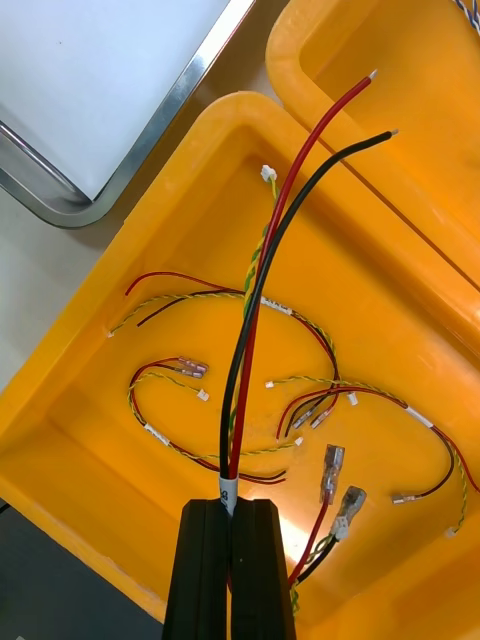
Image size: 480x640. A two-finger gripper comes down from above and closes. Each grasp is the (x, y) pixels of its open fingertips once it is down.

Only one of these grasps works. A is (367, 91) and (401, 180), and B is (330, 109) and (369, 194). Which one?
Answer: A

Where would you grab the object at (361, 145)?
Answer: [[353, 120], [368, 173]]

